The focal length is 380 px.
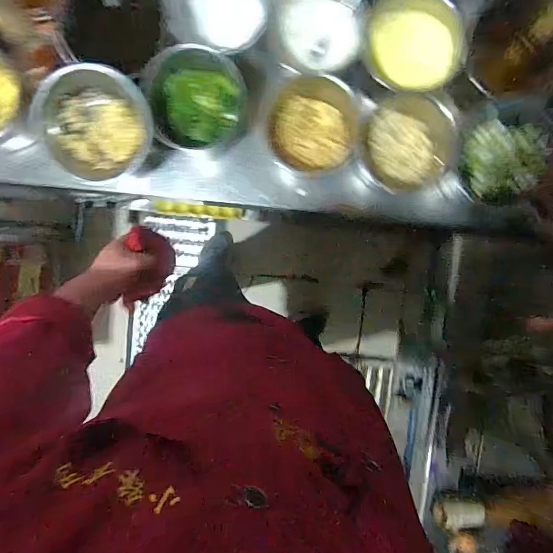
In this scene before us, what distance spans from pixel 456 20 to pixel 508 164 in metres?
0.23

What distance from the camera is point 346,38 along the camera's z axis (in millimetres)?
636

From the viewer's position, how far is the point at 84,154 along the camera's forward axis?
2.156 ft

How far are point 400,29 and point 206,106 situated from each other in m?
0.34

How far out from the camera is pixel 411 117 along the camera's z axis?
0.67 metres

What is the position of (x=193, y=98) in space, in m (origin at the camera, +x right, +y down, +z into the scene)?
(-0.138, -0.298, 0.652)

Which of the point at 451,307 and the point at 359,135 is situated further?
the point at 451,307

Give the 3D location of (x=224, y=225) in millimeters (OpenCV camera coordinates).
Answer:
(-206, -201, 1526)

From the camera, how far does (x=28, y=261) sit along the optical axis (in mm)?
1231

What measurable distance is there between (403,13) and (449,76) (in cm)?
12.2

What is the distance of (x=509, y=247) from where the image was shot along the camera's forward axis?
0.65 meters

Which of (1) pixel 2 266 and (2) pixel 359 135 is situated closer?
(2) pixel 359 135

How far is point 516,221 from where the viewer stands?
627 mm

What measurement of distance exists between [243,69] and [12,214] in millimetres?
937

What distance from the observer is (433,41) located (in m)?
0.62

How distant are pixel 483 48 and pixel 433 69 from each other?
14.0cm

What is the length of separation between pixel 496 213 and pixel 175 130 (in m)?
0.56

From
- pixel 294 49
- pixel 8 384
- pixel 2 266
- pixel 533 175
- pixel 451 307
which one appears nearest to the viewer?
pixel 8 384

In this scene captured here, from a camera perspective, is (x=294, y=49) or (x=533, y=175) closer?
(x=533, y=175)

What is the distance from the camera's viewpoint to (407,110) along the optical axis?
664 millimetres

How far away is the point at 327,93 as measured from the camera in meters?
0.66

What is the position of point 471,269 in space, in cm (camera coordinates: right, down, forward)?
(35.9, -1.2, 70.5)

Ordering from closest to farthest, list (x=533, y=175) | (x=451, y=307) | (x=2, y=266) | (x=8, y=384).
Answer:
(x=8, y=384)
(x=533, y=175)
(x=451, y=307)
(x=2, y=266)
